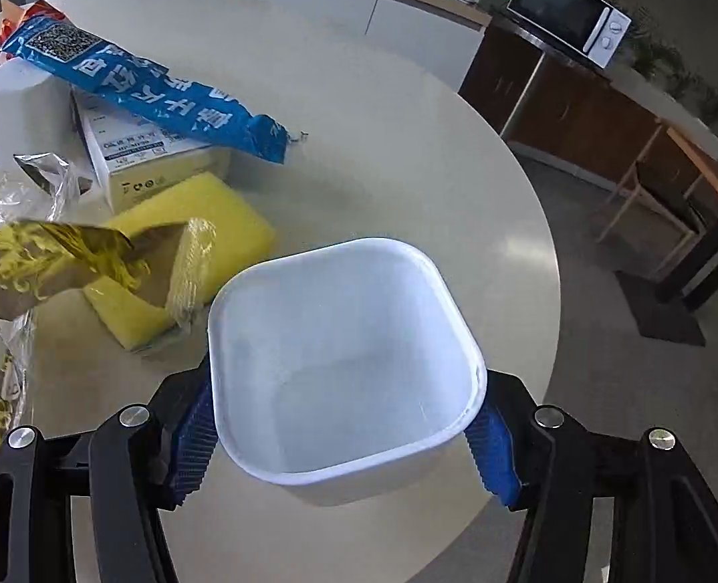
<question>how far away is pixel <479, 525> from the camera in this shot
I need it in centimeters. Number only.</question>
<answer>85.0</answer>
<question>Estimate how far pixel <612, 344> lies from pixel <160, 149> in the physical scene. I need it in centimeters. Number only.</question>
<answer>166.2</answer>
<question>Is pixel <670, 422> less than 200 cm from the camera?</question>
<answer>yes</answer>
